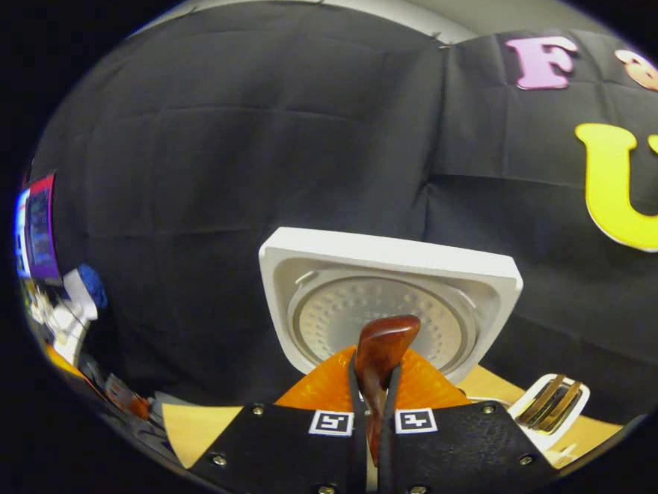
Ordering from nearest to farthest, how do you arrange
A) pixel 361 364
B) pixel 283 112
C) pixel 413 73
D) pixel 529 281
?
pixel 361 364 → pixel 529 281 → pixel 413 73 → pixel 283 112

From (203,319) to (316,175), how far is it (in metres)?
0.657

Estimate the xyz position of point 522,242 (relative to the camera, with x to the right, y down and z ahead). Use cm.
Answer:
(46.3, -1.3, 44.6)

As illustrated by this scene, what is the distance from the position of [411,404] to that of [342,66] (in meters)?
0.964

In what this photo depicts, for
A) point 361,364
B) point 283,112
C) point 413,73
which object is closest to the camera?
point 361,364

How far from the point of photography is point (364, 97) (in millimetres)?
667

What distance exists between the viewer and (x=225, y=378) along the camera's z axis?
0.695 meters

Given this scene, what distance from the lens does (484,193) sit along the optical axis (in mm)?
498

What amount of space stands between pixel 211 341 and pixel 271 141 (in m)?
0.762

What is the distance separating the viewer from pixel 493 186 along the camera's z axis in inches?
18.76

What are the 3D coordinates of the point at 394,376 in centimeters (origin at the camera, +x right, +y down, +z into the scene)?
(2.7, 6.8, 9.4)

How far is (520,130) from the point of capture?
387mm

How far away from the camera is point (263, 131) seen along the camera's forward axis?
69.6 cm

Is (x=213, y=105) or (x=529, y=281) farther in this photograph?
(x=213, y=105)

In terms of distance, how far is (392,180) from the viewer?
2.228 feet

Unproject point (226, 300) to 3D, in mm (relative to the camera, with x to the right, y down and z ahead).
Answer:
(-341, 193, 719)

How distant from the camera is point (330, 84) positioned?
65.1 centimetres

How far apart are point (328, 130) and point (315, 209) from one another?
319mm

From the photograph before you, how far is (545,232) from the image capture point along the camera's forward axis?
396 mm

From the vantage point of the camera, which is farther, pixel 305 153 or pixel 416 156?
pixel 305 153

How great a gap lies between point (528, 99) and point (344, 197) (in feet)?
2.174

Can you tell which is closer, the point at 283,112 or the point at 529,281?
the point at 529,281

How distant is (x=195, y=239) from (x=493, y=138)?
901 millimetres
